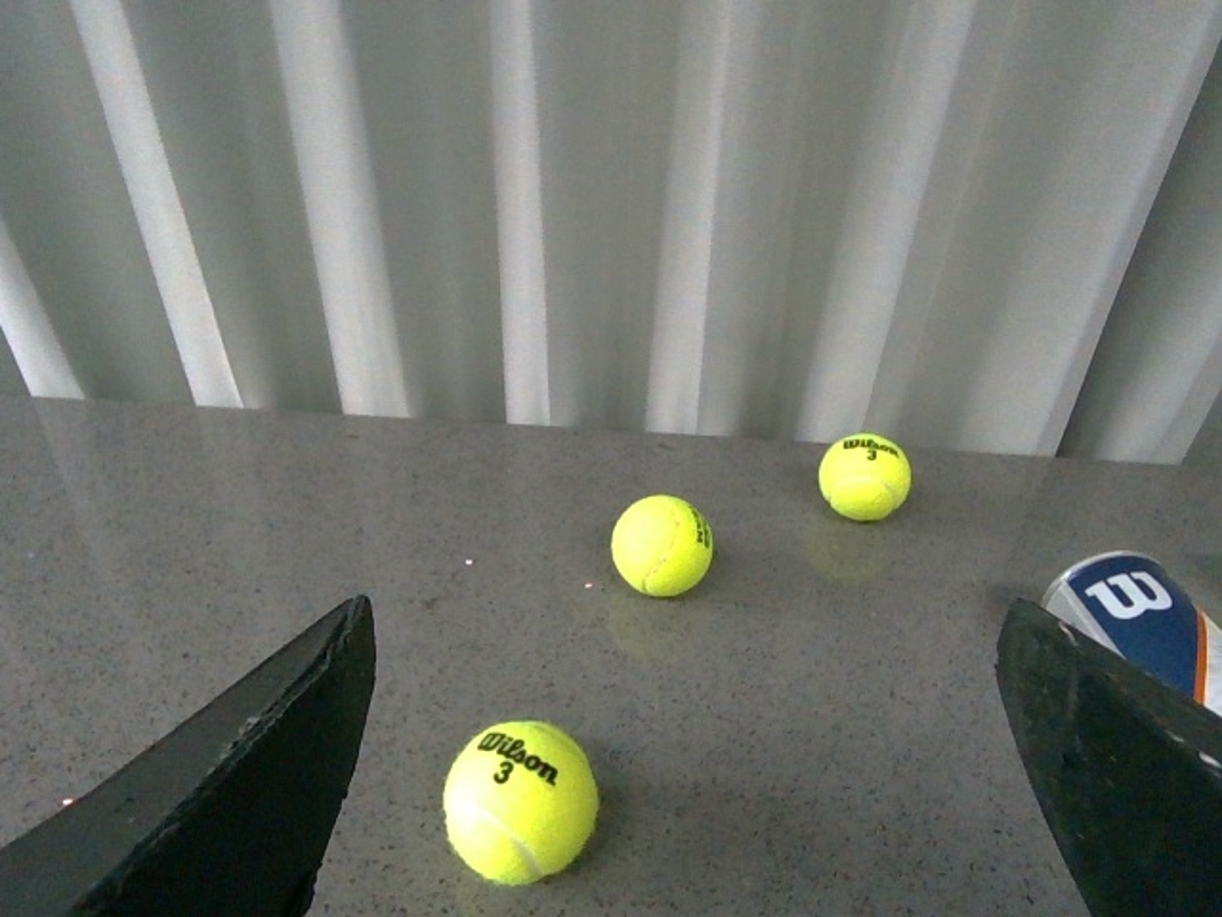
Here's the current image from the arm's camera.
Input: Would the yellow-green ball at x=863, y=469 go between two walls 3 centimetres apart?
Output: no
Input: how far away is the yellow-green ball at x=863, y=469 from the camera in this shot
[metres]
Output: approximately 0.574 metres
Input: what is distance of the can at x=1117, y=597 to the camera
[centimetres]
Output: approximately 36.7 centimetres
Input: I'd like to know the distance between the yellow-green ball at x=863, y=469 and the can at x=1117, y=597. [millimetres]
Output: approximately 223 millimetres
